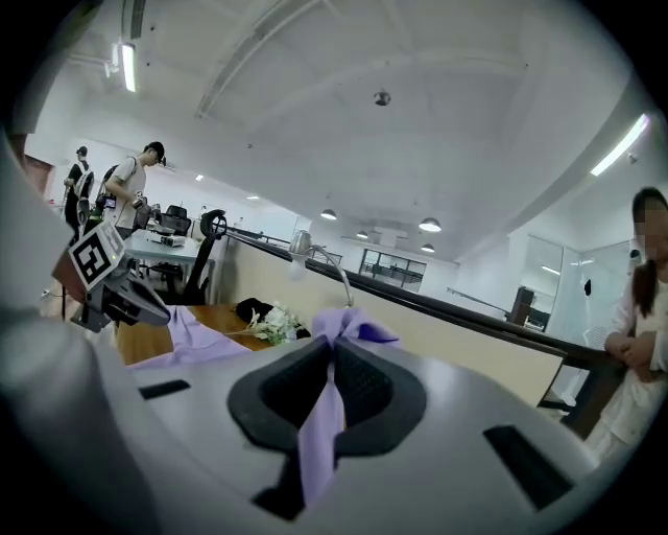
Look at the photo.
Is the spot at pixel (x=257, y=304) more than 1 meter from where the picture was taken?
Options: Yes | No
No
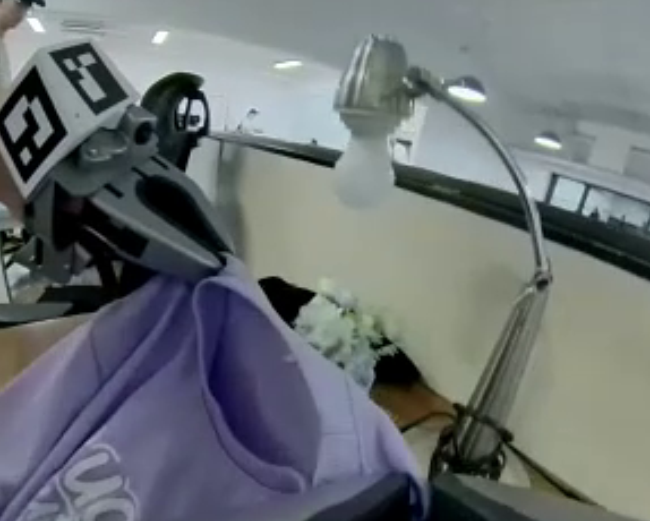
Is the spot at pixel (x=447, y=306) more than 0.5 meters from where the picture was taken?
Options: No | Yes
No
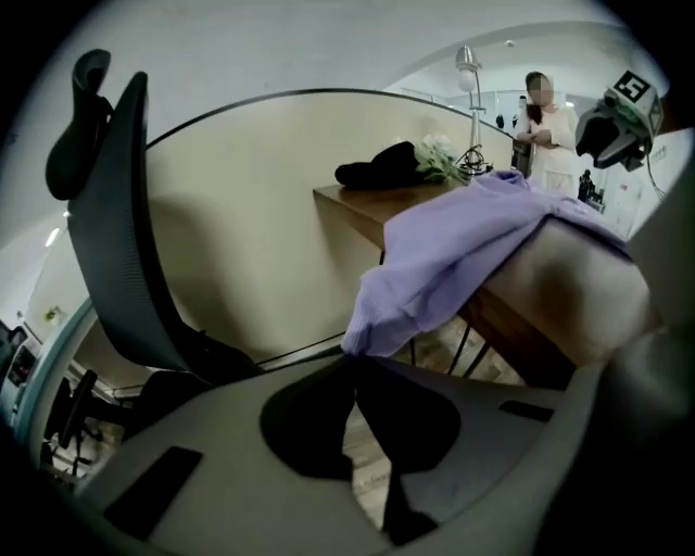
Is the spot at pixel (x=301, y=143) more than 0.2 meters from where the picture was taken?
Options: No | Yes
Yes
